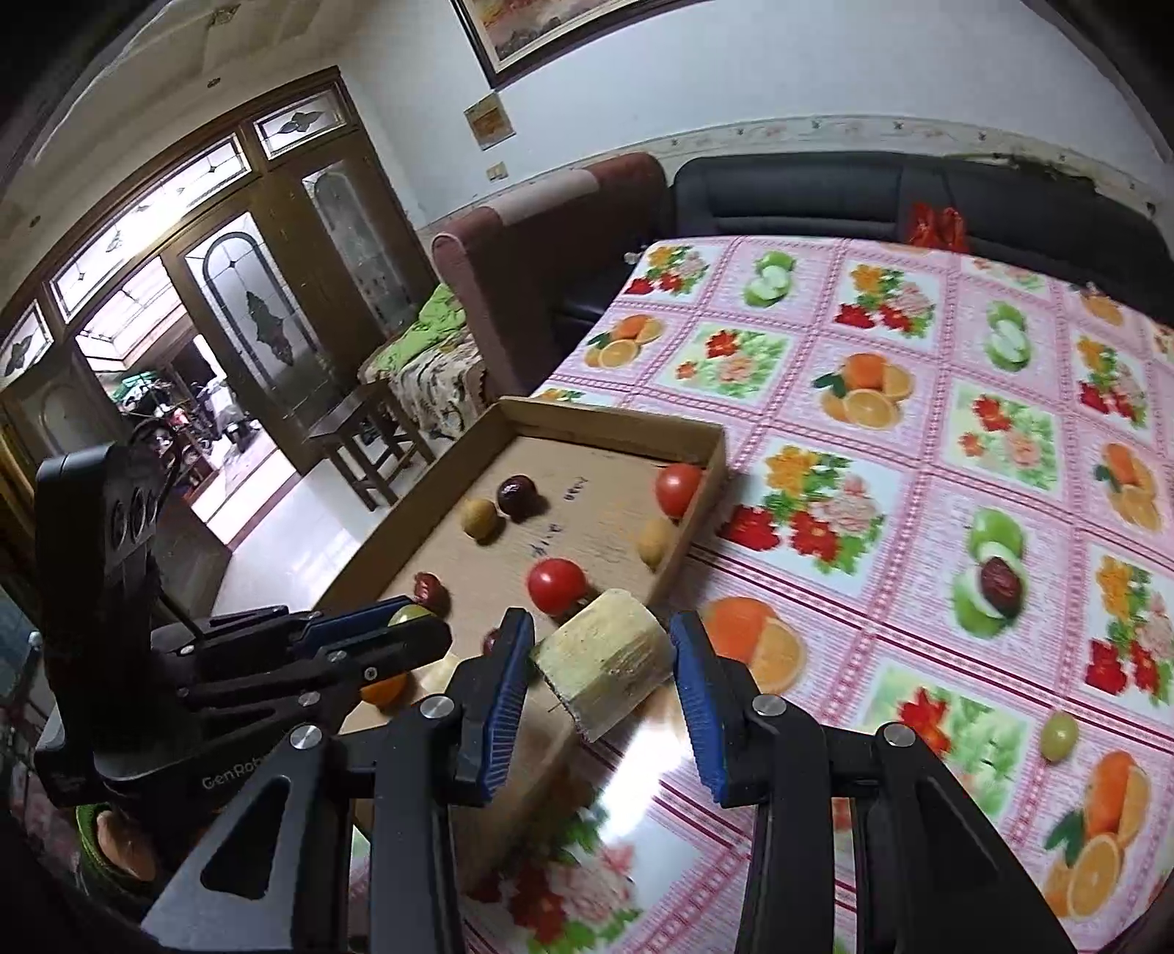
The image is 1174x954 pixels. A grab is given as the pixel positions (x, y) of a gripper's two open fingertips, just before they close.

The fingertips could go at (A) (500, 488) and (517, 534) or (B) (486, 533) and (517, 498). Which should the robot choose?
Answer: A

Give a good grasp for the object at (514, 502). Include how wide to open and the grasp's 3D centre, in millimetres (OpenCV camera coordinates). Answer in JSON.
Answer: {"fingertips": [[459, 544], [547, 481]], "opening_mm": 78, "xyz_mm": [-68, 5, 318]}

